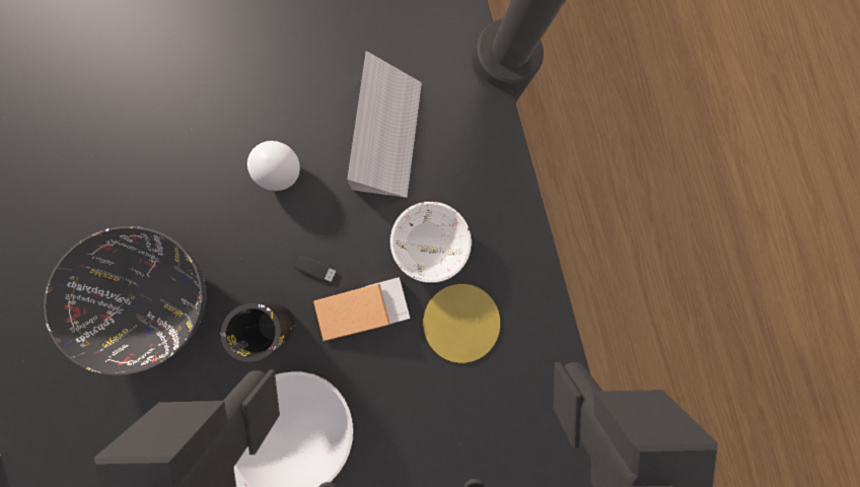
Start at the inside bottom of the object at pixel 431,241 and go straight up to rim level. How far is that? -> 3 centimeters
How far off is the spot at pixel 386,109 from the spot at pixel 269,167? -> 16 centimeters
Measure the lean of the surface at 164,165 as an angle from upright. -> 90 deg
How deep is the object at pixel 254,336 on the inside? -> 8 centimeters
